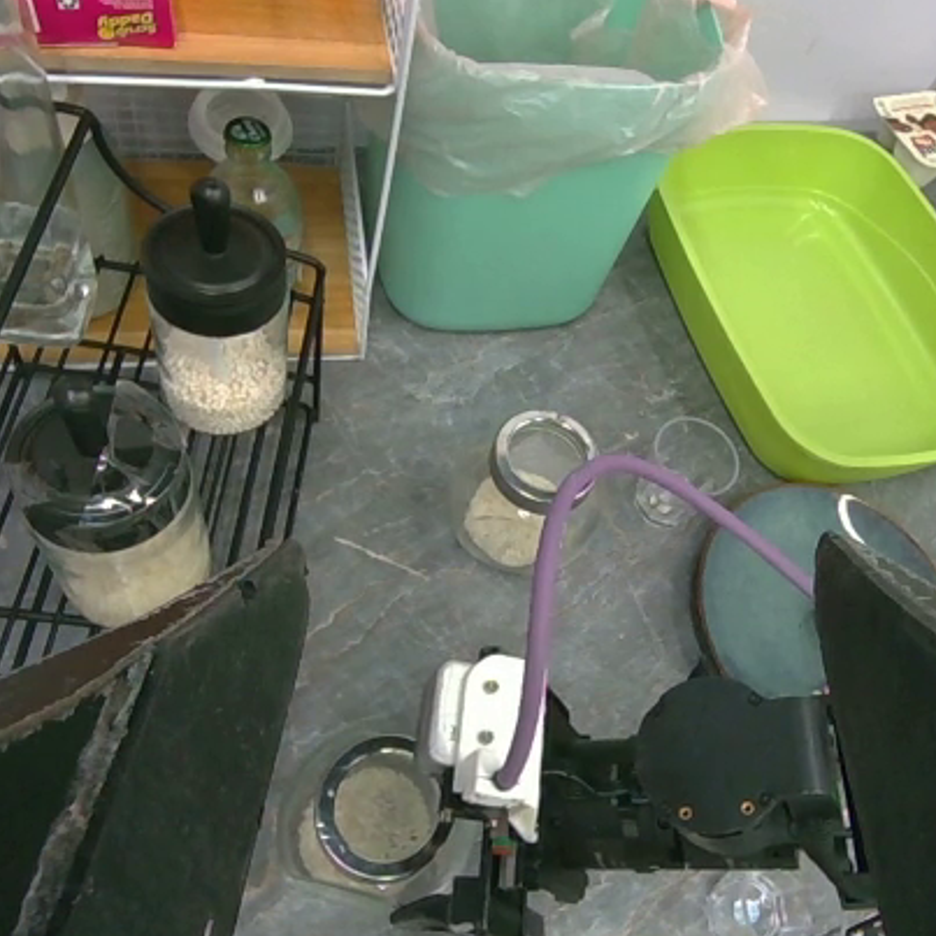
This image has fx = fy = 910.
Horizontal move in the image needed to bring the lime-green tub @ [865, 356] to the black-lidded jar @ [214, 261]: left.
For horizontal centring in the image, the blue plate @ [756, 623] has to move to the left.
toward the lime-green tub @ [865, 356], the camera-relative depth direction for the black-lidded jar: farther
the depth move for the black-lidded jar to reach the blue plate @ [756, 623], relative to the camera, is farther
